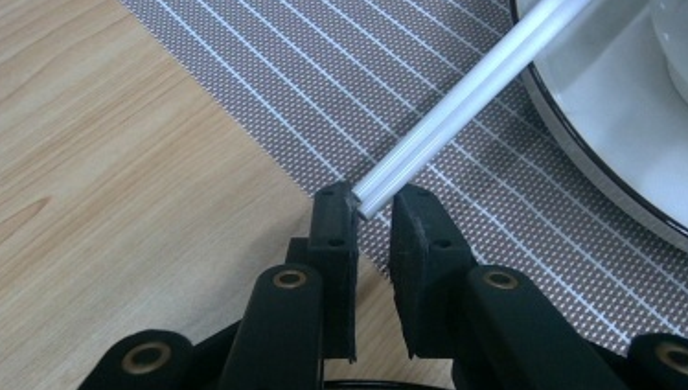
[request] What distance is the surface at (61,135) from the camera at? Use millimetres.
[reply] 147 millimetres.
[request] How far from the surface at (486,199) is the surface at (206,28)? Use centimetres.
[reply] 13.0 centimetres.
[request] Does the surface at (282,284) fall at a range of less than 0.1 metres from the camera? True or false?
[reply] True.
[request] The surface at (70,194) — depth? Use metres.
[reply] 0.138 metres.
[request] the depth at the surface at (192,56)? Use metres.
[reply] 0.161 metres.
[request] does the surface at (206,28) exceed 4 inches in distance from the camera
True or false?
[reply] True.
